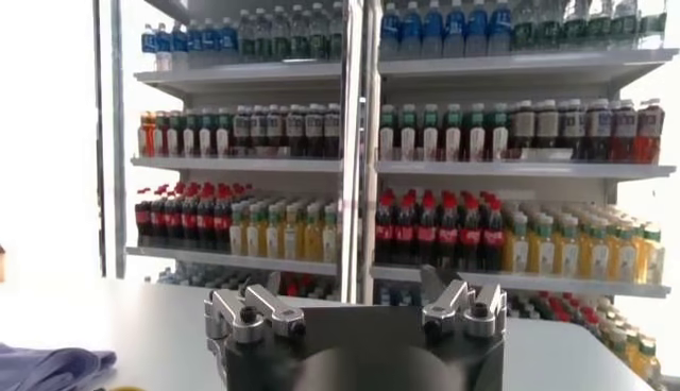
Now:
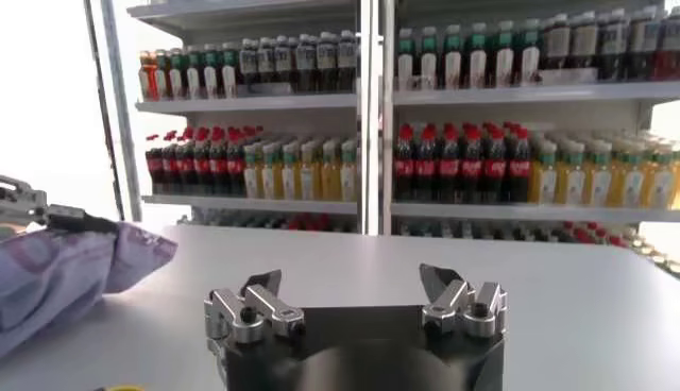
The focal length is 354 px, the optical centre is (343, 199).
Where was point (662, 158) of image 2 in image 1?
[624, 234]
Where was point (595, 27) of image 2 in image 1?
[556, 113]
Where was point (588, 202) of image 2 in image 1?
[559, 272]
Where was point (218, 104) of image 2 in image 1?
[210, 163]
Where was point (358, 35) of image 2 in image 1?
[343, 108]
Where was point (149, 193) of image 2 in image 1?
[134, 245]
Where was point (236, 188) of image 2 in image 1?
[221, 244]
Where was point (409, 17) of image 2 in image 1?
[389, 95]
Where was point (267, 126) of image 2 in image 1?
[255, 186]
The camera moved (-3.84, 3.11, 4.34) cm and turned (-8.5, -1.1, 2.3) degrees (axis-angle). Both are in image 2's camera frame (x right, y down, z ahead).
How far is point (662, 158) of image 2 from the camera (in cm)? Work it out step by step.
Same point in image 1: (624, 234)
Lens distortion: small
With the camera's turn undone = (624, 234) rotated by (8.5, 1.1, -2.3) degrees = (635, 170)
Shift in x = 635 - 662 = -27 px
Pixels from centre = 635 - 343 = 292 px
Depth = (focal length · move right - pixels from centre · move ahead) / shift = (354 · (-3.84) - 292 · 4.34) / (-27) = (-1359.36 - 1267.28) / (-27) = -2626.64 / (-27) = 97.3 cm
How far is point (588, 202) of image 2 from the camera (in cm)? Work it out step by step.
Same point in image 1: (559, 272)
Lens distortion: small
With the camera's turn undone = (559, 272) rotated by (8.5, 1.1, -2.3) degrees = (566, 210)
Shift in x = 566 - 588 = -22 px
Pixels from centre = 566 - 343 = 223 px
Depth = (focal length · move right - pixels from centre · move ahead) / shift = (354 · (-3.84) - 223 · 4.34) / (-22) = (-1359.36 - 967.82) / (-22) = -2327.18 / (-22) = 105.8 cm
